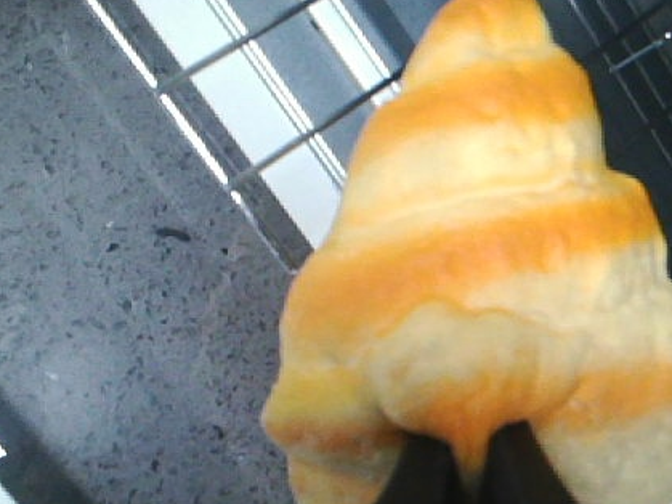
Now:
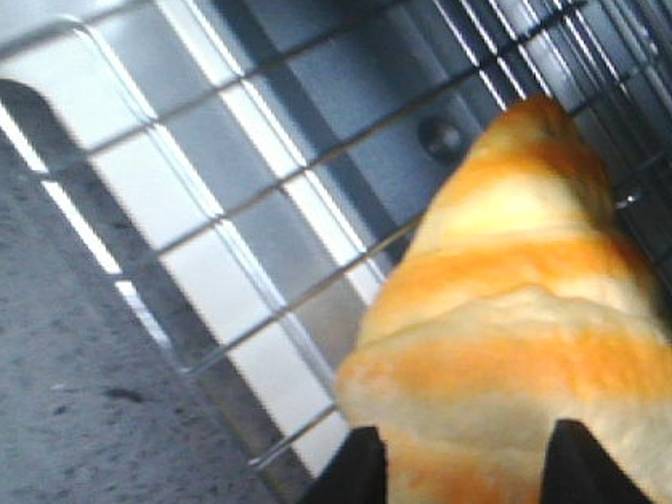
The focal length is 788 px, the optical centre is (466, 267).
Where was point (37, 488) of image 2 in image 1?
[96, 319]
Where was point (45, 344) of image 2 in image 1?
[96, 185]
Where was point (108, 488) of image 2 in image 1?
[161, 321]
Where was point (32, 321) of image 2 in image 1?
[82, 164]
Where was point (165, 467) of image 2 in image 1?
[216, 304]
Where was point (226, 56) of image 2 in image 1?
out of view
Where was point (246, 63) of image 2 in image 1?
out of view
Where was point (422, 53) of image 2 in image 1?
out of view
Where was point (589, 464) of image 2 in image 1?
on the gripper
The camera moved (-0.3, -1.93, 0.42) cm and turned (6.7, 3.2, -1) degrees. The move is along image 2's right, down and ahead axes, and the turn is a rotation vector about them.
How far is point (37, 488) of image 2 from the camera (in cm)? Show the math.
In image 1: (96, 319)
Lens distortion: small
Without the rotation = (96, 319) rotated by (-6.7, -3.2, 1) degrees = (33, 408)
Shift in y = 408 - 488 = -80 px
Pixels from centre = 408 - 267 = 141 px
Depth = (focal length * move down - pixels from centre * move ahead) / shift = (788 * (-1.93) - 141 * 0.42) / (-80) = (-1520.84 - 59.22) / (-80) = -1580.06 / (-80) = 19.8 cm
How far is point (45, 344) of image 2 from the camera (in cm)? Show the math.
In image 1: (96, 185)
Lens distortion: small
Without the rotation = (96, 185) rotated by (-6.7, -3.2, 1) degrees = (44, 269)
Shift in y = 269 - 344 = -75 px
Pixels from centre = 269 - 267 = 2 px
Depth = (focal length * move down - pixels from centre * move ahead) / shift = (788 * (-1.93) - 2 * 0.42) / (-75) = (-1520.84 - 0.84) / (-75) = -1521.68 / (-75) = 20.3 cm
